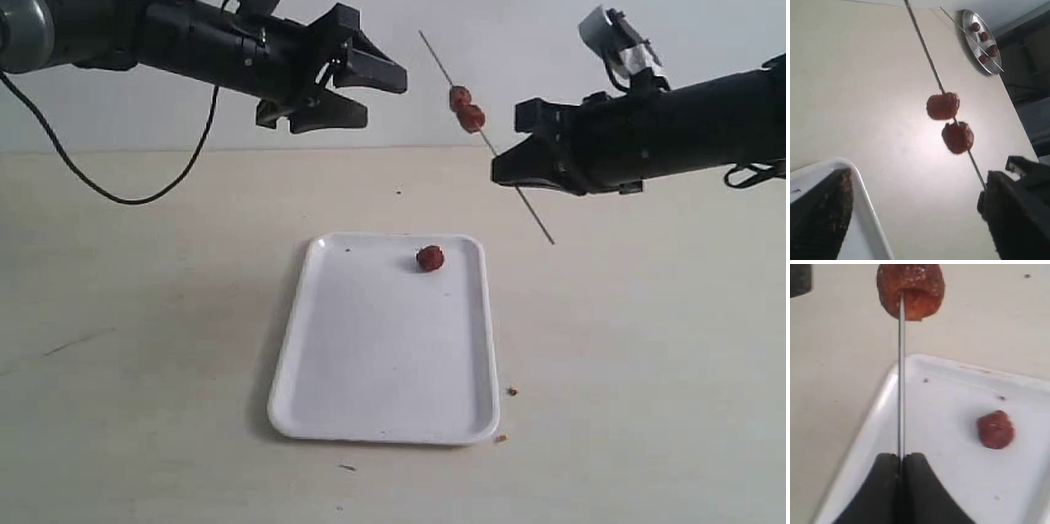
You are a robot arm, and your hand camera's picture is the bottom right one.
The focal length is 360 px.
Operator: From the camera's point of view, is point <929, 446> or point <1028, 492> farther away?
Robot: I'd go with point <929, 446>.
Operator: What's the depth to point <994, 274>?
Robot: It's about 34.2 centimetres away.
Operator: Give me the depth of point <925, 305>.
Robot: Close to 11.9 centimetres.
Operator: Can you tell me which is farther away, point <1012, 373> or point <798, 386>?
Robot: I'd go with point <798, 386>.
Operator: How far into the scene is point <1027, 338>, counting from the camera?
Robot: Somewhere near 29.4 centimetres.
